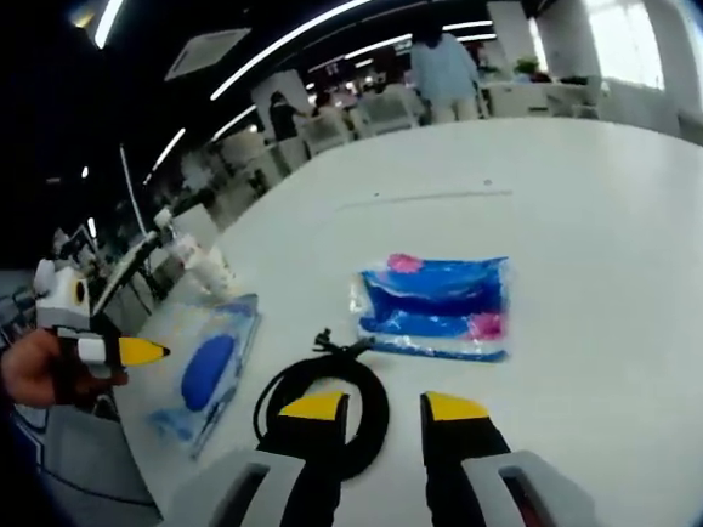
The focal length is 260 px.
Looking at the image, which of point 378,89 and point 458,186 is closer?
point 458,186

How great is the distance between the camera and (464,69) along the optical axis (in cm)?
162.3

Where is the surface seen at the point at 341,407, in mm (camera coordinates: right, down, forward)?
(-5, 55, 88)

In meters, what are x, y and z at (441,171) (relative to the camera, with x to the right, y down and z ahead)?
(0.168, -0.177, 0.449)

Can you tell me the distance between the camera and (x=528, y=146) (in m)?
0.422

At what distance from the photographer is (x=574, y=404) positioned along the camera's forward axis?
0.101 m

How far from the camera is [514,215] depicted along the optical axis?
10.67 inches

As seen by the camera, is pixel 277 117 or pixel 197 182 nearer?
pixel 277 117

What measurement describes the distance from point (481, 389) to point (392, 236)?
22.9 centimetres

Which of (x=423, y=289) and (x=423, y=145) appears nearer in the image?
(x=423, y=289)

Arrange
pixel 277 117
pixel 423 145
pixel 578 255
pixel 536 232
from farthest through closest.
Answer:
pixel 277 117 > pixel 423 145 > pixel 536 232 > pixel 578 255

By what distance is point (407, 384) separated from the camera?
174 mm

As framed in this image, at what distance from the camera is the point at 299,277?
34.7 cm

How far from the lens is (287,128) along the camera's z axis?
292.1 cm

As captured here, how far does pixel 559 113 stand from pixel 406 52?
192.2 cm

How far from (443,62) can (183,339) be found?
2.489 m

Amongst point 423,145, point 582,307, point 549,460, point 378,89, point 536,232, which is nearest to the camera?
point 549,460

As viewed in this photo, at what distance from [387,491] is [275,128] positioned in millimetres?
3567

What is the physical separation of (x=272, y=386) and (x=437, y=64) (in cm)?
247.5

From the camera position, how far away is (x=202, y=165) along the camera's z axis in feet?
13.187

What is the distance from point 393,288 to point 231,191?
4.712 m

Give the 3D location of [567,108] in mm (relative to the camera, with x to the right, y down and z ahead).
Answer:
(2385, -1832, 1734)

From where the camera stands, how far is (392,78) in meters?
2.442
